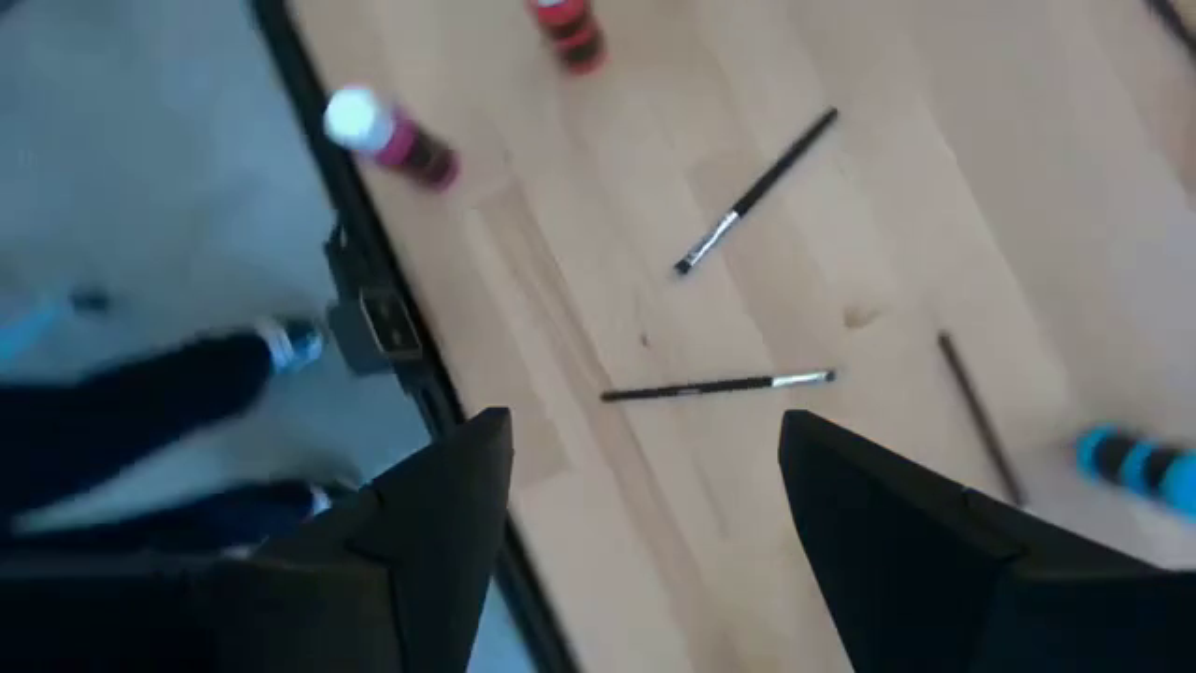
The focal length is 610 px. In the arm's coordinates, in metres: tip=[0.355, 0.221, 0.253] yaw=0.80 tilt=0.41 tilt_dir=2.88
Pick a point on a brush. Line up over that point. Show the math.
Brush: at (720, 387)
Spot straight below the gripper: (704, 359)
Error right in the picture ~ 0.010 m
Error up in the picture ~ -0.016 m
Picture right, in the arm's axes = (cos(yaw), sin(yaw)) = (cos(0.80), sin(0.80)) = (0.697, 0.717)
Picture up, in the arm's axes = (-sin(yaw), cos(yaw)) = (-0.717, 0.697)
Move = error right * picture right + error up * picture up = 0.010 * (0.697, 0.717) + (-0.016) * (-0.717, 0.697) = (0.018, -0.004) m
Target = tip + move = (0.355, 0.221) + (0.018, -0.004) = (0.373, 0.217) m
Length of the move = sqrt(0.018**2 + (-0.004)**2) = 0.018 m
Lined up before the move (within 0.02 m)? 0.018 < 0.02, so yes
